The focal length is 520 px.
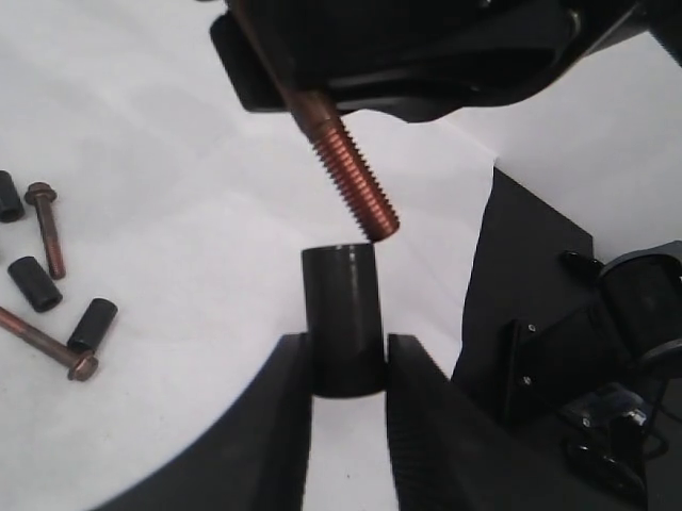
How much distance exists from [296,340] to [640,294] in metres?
0.42

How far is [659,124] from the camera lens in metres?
0.68

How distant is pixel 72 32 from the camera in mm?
515

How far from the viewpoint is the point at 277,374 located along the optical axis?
0.10m

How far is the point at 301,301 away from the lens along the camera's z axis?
1.472 ft

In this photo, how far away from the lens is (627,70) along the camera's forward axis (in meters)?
0.66

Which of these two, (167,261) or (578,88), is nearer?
(167,261)

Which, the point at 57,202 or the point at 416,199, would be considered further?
the point at 416,199

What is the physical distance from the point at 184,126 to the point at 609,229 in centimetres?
63.0

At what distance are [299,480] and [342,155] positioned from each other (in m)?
0.06

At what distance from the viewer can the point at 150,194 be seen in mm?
442

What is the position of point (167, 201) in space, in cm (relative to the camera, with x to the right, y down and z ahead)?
(-14.7, -2.6, 44.6)

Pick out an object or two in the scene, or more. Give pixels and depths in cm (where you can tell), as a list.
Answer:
- held bolt [346, 176]
- short black cylindrical sleeve [341, 313]: 11.4 cm

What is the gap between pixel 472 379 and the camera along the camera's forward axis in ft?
1.61

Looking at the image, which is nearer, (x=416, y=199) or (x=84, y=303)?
(x=84, y=303)

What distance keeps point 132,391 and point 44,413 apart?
0.05m

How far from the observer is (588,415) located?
51.4cm

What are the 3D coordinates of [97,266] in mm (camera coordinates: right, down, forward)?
(-176, 24, 381)
